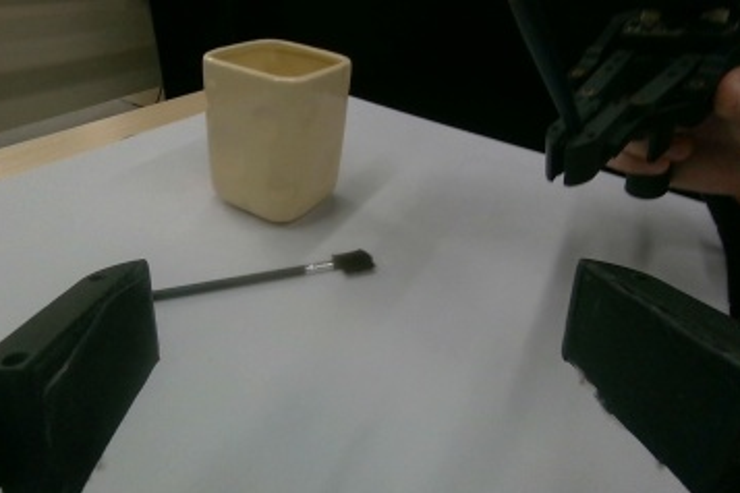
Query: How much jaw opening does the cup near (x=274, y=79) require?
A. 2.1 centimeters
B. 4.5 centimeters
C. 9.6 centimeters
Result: C
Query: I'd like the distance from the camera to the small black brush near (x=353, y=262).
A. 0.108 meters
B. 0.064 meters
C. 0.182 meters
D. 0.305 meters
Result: D
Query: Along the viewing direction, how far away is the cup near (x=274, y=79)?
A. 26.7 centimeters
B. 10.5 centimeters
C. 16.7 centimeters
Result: A
